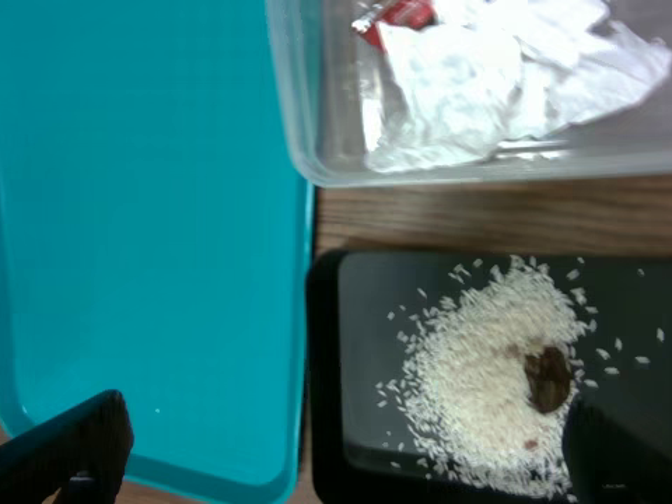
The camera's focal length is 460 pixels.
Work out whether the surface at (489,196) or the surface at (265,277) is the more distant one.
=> surface at (265,277)
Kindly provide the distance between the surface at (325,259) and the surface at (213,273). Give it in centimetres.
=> 9.5
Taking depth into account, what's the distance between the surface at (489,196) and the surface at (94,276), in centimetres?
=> 31.7
